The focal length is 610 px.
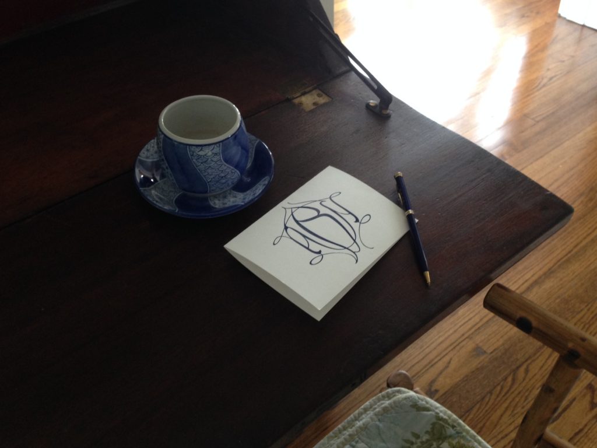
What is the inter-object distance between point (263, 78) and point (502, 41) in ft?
4.66

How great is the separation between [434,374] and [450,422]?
2.15 ft

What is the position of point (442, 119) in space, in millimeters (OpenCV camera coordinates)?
(413, -299, 1731)

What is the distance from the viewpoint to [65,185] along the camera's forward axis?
74cm

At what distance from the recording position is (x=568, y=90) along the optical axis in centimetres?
181

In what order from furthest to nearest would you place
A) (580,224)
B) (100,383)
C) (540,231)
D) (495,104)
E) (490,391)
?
(495,104) > (580,224) > (490,391) > (540,231) > (100,383)

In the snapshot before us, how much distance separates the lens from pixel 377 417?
1.88 feet

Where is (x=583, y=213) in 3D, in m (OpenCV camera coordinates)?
(0.69, -0.02, 1.47)

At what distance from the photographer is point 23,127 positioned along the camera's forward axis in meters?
0.83

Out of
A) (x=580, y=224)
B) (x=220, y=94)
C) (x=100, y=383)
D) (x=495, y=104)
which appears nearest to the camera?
(x=100, y=383)

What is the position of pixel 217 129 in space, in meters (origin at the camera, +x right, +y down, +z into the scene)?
(-0.09, -0.11, 0.71)

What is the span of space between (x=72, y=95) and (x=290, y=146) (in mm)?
345

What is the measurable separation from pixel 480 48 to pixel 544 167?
0.63m

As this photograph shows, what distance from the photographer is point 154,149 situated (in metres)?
0.75

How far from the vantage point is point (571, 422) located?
113 cm

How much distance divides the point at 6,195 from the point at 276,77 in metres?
0.41

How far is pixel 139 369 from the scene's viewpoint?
550 mm

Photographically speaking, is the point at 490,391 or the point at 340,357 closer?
the point at 340,357

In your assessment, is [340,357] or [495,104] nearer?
[340,357]

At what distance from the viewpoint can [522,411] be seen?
114 cm

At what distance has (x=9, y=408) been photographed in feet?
1.72

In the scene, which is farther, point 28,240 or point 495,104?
point 495,104

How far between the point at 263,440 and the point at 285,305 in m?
0.14
